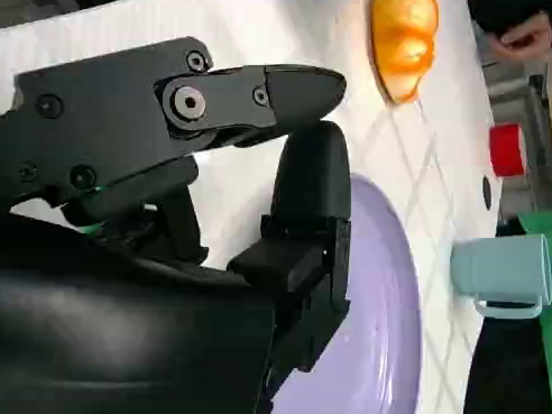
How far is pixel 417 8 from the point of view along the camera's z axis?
1.258 ft

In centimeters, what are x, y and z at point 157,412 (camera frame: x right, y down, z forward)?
(-1.7, 2.9, 6.2)

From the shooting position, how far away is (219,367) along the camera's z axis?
69mm

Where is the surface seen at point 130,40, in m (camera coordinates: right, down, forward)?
(-0.066, -0.075, 0.196)

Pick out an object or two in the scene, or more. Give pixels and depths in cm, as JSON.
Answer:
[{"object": "bread", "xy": [406, 23], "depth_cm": 38.4}]

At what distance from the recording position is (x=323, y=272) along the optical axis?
103mm

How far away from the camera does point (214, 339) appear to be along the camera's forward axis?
6.9 centimetres

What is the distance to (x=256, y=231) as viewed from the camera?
0.252 m

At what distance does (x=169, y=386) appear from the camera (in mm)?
63

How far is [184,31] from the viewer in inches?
8.76

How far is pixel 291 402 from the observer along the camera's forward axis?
0.254 meters
